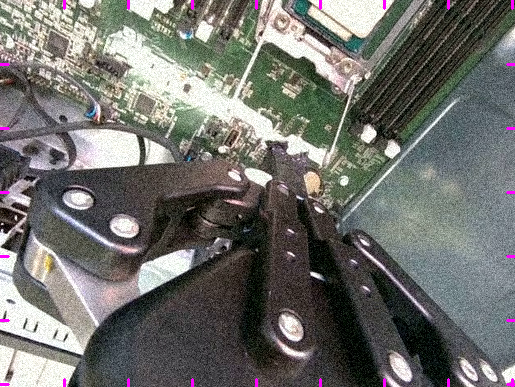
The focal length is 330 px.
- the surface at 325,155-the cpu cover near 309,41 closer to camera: cpu cover near 309,41
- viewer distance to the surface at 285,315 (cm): 6.4
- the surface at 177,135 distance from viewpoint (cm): 22.2
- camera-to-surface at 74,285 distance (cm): 6.5
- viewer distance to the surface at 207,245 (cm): 11.1
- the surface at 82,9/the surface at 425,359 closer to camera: surface at 425,359
